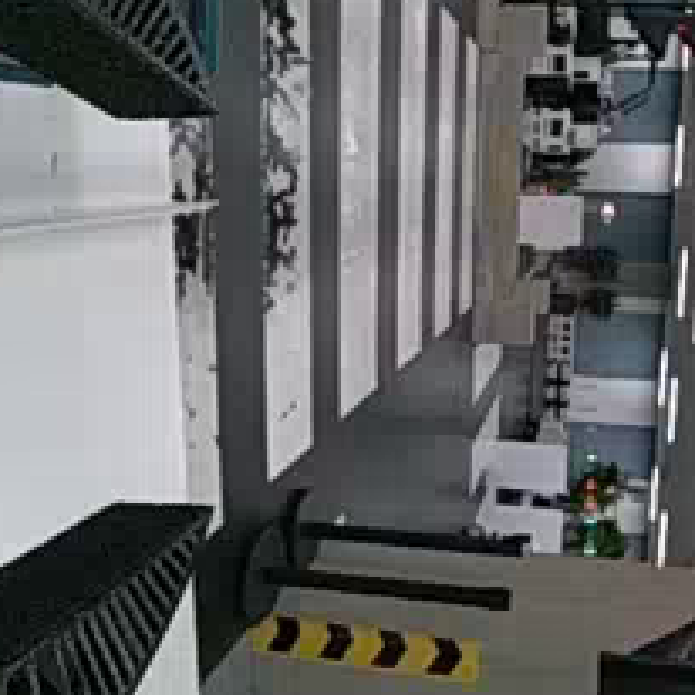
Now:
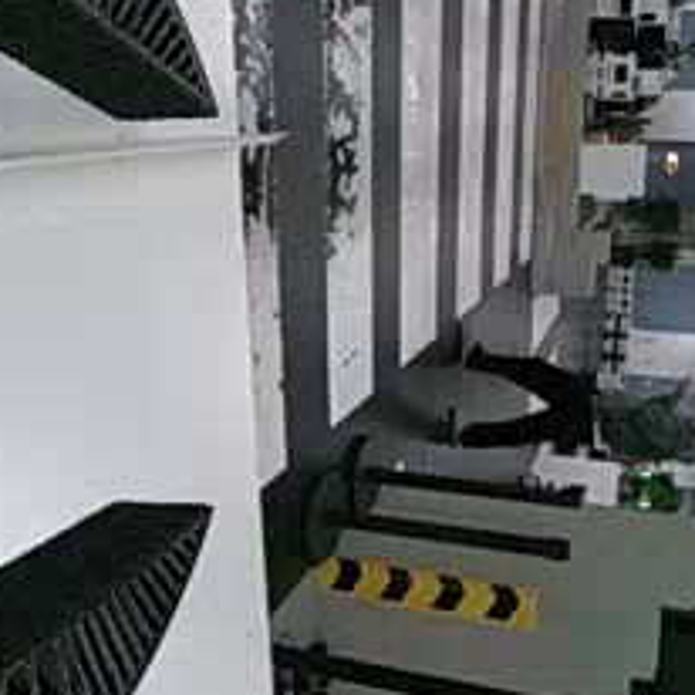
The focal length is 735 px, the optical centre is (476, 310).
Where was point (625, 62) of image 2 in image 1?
[561, 117]
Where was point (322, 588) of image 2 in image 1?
[259, 650]
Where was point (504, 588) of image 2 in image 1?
[446, 642]
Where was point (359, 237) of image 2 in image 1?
[297, 290]
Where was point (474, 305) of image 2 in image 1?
[414, 356]
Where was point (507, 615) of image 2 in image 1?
[449, 669]
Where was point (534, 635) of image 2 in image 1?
[477, 690]
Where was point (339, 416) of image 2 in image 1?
[276, 470]
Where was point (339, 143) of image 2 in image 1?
[277, 197]
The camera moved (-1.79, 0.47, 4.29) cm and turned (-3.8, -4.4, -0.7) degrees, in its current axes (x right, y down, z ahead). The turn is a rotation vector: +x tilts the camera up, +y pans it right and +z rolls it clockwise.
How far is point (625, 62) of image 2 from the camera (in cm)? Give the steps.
Same point in image 1: (561, 117)
Lens distortion: small
Without the rotation = (561, 117) rotated by (3.8, 4.4, 0.7) degrees = (624, 63)
Disparity in x = 624 - 625 = -1 px, too small to triangulate
Depth by eye ≈ 868.9 cm
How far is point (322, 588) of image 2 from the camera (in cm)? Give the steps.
Same point in image 1: (259, 650)
Lens distortion: small
Without the rotation = (259, 650) rotated by (3.8, 4.4, 0.7) degrees = (321, 584)
Disparity in y = 584 - 588 = -4 px, too small to triangulate
Depth by eye ≈ 259.4 cm
